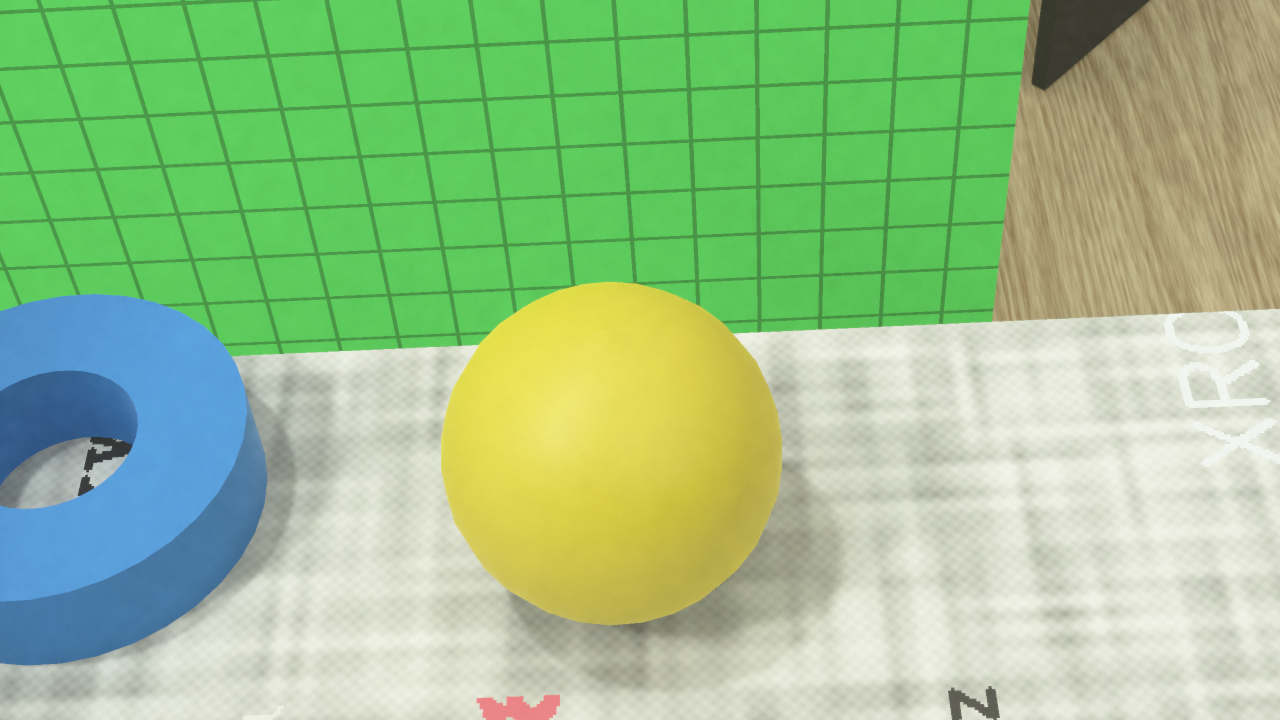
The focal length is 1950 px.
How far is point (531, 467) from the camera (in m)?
0.299
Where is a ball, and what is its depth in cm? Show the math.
Location: (611, 453)
Edges: (611, 282), (611, 624)
Size in pixels = 624 - 282 = 342 px
True size ≈ 5.5 cm
Depth = focal length · true size / size in pixels = 1950 · 5.5 / 342 = 31.4 cm
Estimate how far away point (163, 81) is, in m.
0.780
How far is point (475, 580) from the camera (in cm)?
34.3
